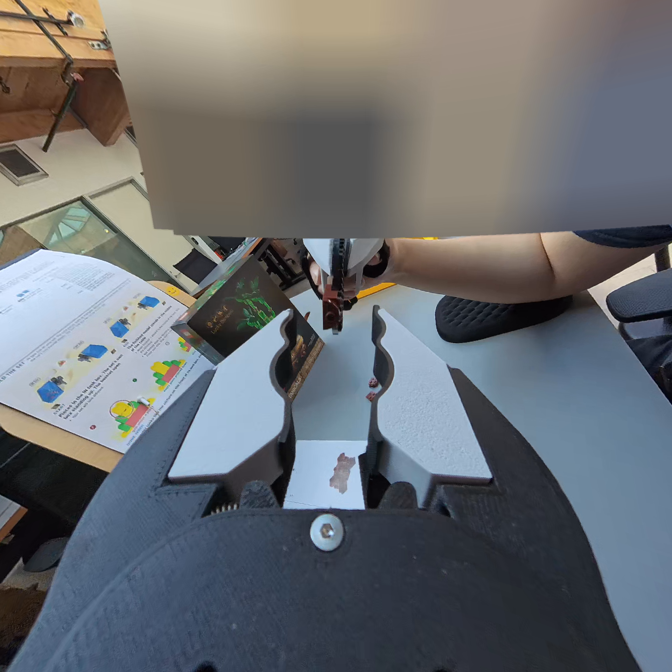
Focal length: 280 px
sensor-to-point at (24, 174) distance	3.42m
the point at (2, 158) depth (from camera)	3.30m
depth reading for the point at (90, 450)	0.40m
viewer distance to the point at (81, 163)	3.99m
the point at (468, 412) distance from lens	0.08m
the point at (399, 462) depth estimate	0.07m
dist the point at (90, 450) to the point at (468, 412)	0.52m
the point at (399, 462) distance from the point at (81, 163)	5.89m
